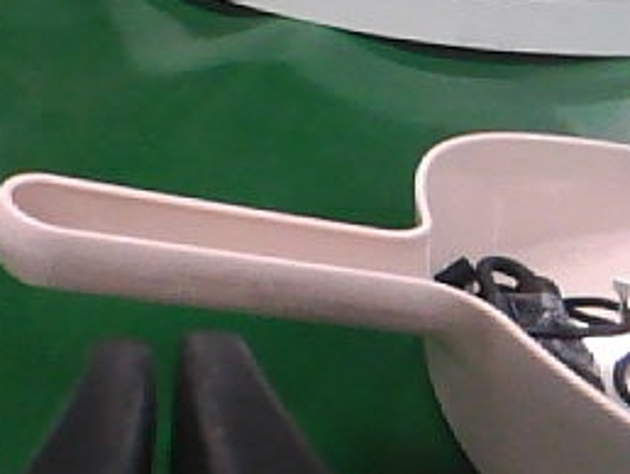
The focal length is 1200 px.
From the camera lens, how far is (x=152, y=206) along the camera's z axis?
30.5 centimetres

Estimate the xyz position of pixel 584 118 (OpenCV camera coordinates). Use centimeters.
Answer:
(12.5, -5.6, 58.2)

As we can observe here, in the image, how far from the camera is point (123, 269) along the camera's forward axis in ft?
0.926

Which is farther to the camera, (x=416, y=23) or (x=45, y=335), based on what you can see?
(x=416, y=23)

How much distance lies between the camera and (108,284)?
28.4 cm

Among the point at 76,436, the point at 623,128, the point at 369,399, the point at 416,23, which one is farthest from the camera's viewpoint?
the point at 416,23

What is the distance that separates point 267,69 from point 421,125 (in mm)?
89

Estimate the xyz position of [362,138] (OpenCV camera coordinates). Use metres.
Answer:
(0.021, -0.044, 0.547)

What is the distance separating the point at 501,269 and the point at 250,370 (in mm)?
299

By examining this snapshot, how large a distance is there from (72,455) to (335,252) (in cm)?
22.5

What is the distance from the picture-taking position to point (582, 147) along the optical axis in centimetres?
45.9

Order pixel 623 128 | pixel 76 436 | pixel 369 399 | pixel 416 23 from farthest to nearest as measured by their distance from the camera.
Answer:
pixel 416 23 → pixel 623 128 → pixel 369 399 → pixel 76 436

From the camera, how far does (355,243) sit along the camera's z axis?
1.078 feet

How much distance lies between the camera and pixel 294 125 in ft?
1.818

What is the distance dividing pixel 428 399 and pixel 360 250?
7.8 cm

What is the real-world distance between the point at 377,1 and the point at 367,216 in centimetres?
18.8

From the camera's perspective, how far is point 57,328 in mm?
400

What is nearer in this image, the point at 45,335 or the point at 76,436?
the point at 76,436

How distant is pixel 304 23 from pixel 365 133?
0.133 meters

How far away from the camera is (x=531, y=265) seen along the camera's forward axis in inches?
17.97

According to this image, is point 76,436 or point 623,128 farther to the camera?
point 623,128

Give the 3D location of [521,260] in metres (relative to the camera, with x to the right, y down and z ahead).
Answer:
(0.074, 0.008, 0.456)

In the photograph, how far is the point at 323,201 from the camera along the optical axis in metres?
0.494
